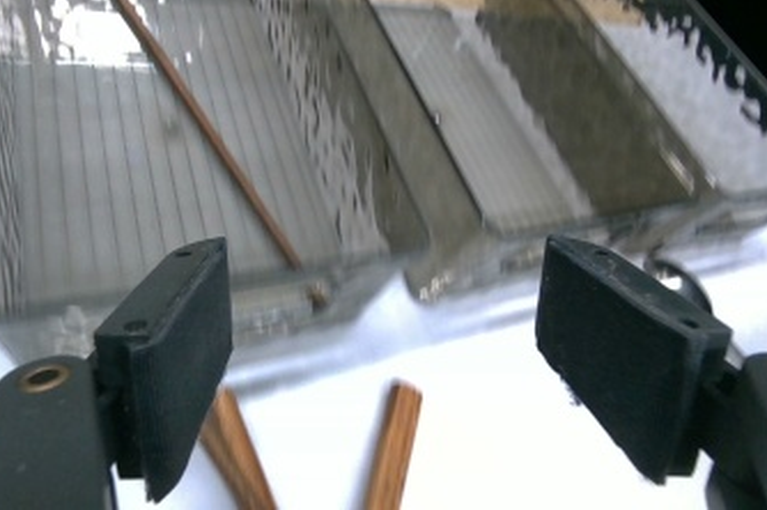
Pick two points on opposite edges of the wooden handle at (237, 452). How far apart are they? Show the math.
Physical size ≈ 1.6 cm
Endpoints: (214, 462), (253, 447)
Apparent size = sqrt((253 - 214)^2 + (462 - 447)^2) = 42 px
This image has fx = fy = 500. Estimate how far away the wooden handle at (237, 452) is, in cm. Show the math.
Depth = focal length * physical size / apparent size = 500 * 1.6 / 42 = 19.0 cm
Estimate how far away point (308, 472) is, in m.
0.21
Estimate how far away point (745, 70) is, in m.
0.39
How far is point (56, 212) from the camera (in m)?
0.23
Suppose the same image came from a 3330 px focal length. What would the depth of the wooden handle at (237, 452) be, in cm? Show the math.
Depth = focal length * physical size / apparent size = 3330 * 1.6 / 42 = 126.9 cm
